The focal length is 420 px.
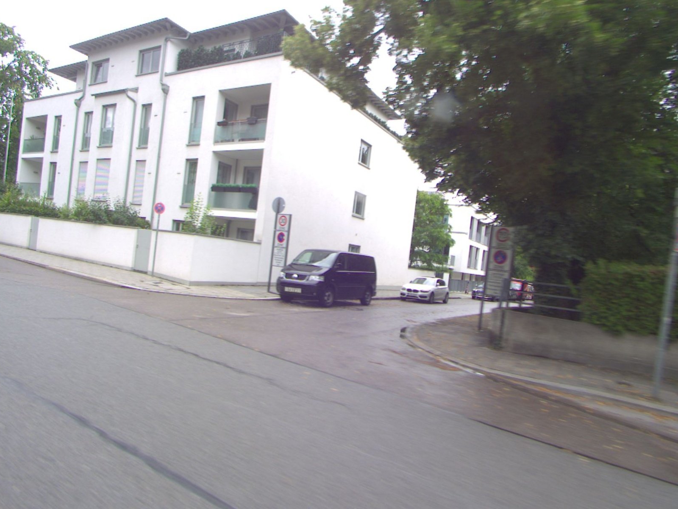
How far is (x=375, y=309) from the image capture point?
14.7 metres

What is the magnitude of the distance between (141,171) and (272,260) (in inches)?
380

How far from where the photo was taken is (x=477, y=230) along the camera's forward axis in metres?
46.6

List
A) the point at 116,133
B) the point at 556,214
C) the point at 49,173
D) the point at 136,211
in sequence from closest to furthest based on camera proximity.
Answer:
the point at 556,214 < the point at 136,211 < the point at 116,133 < the point at 49,173

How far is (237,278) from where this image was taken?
53.9 feet

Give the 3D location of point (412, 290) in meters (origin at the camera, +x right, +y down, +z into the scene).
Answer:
(3.97, 1.89, 22.76)

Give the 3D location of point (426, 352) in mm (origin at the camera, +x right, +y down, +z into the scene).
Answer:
(1806, 1937, 8581)

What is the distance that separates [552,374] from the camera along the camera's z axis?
7292 mm

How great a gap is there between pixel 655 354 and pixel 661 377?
1783 mm

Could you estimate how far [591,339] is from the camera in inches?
329

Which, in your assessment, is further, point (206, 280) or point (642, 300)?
point (206, 280)

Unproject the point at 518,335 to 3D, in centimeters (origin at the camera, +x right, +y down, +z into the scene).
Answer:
(387, 168, 901)

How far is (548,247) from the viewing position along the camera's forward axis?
350 inches

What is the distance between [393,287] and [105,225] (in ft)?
59.8

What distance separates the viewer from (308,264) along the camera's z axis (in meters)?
14.2

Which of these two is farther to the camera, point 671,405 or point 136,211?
point 136,211

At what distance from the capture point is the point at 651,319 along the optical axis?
308 inches

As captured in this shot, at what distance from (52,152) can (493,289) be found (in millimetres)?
28273

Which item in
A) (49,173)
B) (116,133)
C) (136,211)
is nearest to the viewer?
(136,211)

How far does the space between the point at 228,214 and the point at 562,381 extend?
49.2 ft

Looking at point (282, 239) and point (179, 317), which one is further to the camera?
point (282, 239)

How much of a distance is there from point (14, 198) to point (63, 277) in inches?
527

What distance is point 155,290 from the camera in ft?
42.7
